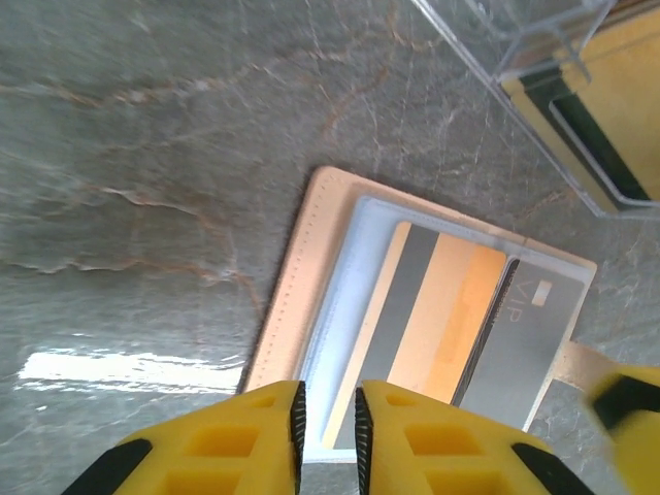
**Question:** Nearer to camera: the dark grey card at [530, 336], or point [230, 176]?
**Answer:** Point [230, 176].

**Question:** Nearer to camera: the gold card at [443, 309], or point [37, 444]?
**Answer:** Point [37, 444].

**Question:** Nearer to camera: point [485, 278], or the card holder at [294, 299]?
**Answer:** The card holder at [294, 299].

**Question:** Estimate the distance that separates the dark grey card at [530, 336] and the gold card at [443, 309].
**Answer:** 5.5 cm.

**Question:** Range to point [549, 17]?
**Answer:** 13.7 cm.

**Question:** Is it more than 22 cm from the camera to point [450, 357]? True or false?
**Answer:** False.

